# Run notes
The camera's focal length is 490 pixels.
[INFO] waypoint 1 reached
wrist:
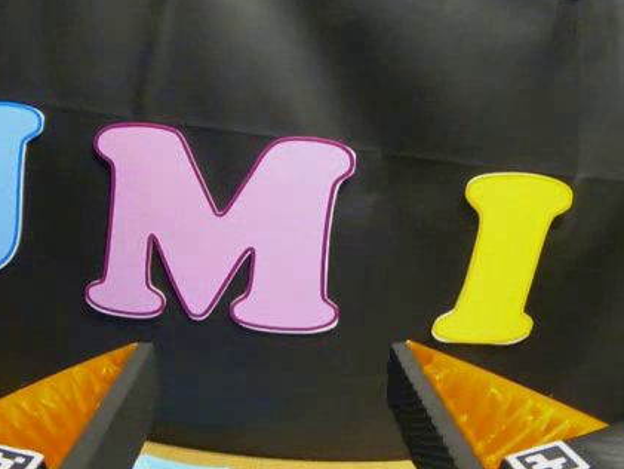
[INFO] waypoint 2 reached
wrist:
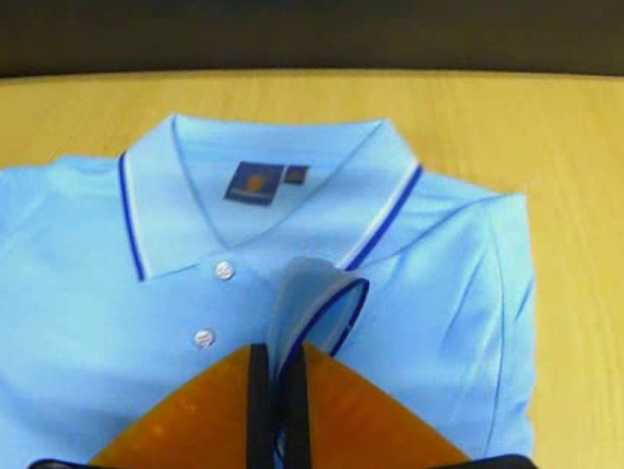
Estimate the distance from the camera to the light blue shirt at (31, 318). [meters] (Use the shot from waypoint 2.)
It's about 0.216 m away.
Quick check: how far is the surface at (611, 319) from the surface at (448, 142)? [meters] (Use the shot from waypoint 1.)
Roughly 0.472 m.
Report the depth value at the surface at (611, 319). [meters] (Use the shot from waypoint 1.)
About 0.699 m from the camera.
